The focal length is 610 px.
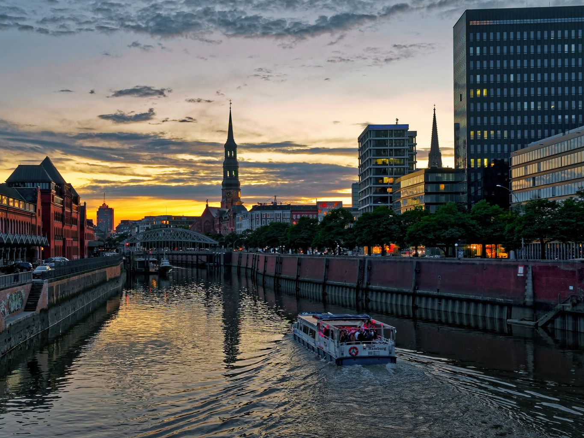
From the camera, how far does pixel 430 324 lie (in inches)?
2762

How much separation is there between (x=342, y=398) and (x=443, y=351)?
18.9 meters

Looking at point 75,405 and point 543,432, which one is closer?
point 543,432

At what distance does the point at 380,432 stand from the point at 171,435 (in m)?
10.4

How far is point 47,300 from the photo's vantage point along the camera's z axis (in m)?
64.6

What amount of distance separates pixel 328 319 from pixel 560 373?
18.6 metres

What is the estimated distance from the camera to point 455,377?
4108cm

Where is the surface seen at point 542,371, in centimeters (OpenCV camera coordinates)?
(1789, 1093, 4442)

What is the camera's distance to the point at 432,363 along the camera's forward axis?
46.0m

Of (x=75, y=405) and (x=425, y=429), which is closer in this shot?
(x=425, y=429)

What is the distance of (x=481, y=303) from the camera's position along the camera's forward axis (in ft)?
250

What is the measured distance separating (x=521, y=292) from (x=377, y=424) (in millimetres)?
44820

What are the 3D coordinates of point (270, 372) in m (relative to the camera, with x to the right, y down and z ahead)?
(-1.59, 11.12, 44.25)

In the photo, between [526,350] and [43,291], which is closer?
[526,350]

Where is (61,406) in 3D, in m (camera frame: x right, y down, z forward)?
(-13.76, 11.22, 36.11)

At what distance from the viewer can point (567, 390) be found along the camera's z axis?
3917 cm

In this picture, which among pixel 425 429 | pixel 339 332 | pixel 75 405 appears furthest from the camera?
pixel 339 332

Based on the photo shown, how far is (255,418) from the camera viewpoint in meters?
33.0

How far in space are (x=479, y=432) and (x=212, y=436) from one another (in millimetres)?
13161

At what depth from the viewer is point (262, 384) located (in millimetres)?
40550

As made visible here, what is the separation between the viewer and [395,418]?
32.2 meters

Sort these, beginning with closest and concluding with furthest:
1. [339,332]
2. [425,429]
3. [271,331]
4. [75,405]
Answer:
[425,429] → [75,405] → [339,332] → [271,331]

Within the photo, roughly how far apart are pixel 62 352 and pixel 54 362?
4.72m
